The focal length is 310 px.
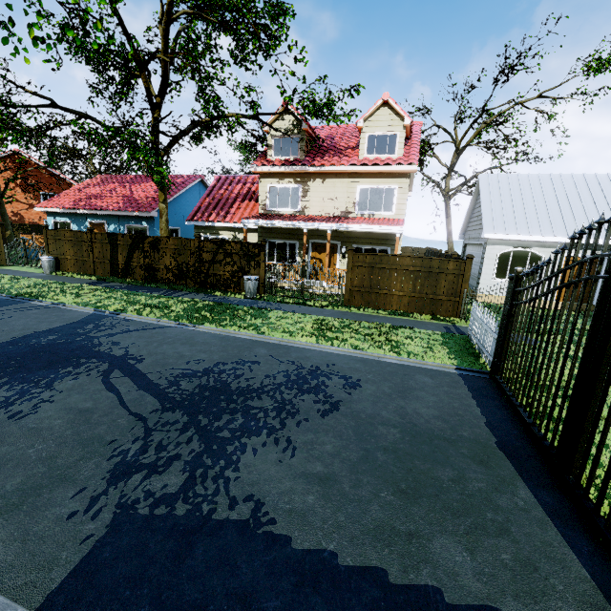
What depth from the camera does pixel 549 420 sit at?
15.2 ft

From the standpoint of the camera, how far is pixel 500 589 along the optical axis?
108 inches

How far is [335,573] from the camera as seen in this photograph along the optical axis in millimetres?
2803

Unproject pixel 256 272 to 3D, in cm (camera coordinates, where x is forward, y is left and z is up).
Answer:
(1394, 224, 150)

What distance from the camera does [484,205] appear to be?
50.5 ft

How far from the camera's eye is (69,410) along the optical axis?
500 centimetres

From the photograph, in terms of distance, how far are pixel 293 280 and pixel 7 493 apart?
1307 cm

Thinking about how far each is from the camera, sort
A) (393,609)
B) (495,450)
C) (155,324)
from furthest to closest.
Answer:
(155,324) > (495,450) > (393,609)

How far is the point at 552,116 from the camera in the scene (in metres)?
25.7

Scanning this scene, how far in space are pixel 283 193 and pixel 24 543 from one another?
1643cm

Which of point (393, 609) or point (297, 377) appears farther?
point (297, 377)

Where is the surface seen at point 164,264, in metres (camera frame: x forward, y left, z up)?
(15.34, 7.07, 2.04)

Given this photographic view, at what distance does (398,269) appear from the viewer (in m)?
12.1

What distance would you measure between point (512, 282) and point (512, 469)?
4.11 m

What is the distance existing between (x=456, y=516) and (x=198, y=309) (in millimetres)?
9692

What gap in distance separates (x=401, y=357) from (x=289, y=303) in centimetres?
634

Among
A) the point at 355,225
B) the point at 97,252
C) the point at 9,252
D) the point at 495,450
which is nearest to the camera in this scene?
the point at 495,450

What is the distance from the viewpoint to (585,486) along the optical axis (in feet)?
11.9

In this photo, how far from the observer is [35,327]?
8.73 m

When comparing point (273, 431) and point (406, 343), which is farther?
point (406, 343)

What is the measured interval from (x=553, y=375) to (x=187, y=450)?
5529 millimetres

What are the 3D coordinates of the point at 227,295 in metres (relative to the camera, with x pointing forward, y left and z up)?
(13.97, 3.56, 0.46)

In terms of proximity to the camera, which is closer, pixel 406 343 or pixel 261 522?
pixel 261 522
